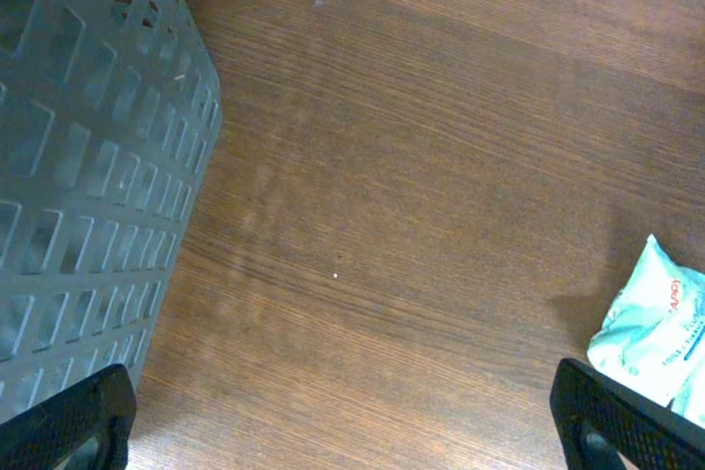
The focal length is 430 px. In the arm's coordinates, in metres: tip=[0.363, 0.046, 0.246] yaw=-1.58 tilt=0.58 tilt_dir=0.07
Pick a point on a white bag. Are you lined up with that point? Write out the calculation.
White bag: at (671, 308)
Where the gripper would land: (362, 315)
Offset right in the picture ≈ 0.223 m
Offset up in the picture ≈ 0.009 m
Picture right, in the arm's axes = (cos(yaw), sin(yaw)) = (cos(-1.58), sin(-1.58)) = (-0.009, -1.000)
Picture up, in the arm's axes = (-sin(yaw), cos(yaw)) = (1.000, -0.009)
Move = offset right × picture right + offset up × picture up = 0.223 × (-0.009, -1.000) + 0.009 × (1.000, -0.009) = (0.007, -0.223) m
Target = tip + move = (0.363, 0.046) + (0.007, -0.223) = (0.370, -0.177) m
Length of the move = √(0.007² + (-0.223)²) = 0.223 m
Lined up (within 0.02 m)? 0.223 ≥ 0.02, so no
